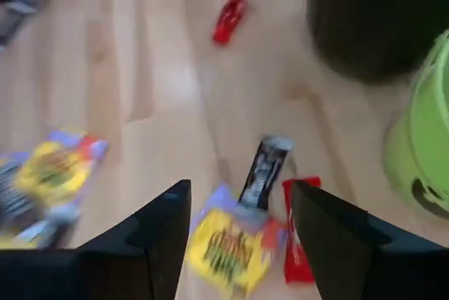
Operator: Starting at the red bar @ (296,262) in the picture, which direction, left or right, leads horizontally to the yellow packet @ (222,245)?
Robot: Left
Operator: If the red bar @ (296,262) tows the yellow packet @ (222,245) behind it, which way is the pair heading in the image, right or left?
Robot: Right
